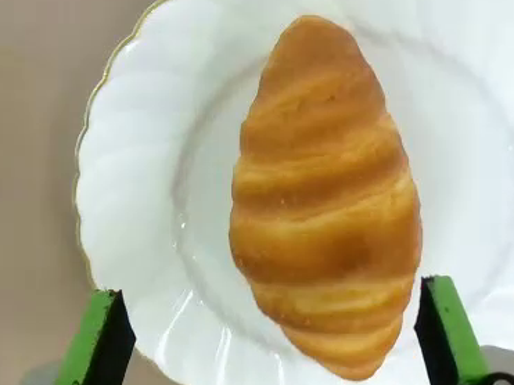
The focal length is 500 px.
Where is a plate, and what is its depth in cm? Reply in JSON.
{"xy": [480, 123], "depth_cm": 18.0}
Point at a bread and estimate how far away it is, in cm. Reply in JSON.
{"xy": [324, 193], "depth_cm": 15.4}
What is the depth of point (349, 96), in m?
0.151
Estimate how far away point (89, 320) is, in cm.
12.0
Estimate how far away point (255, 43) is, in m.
0.171
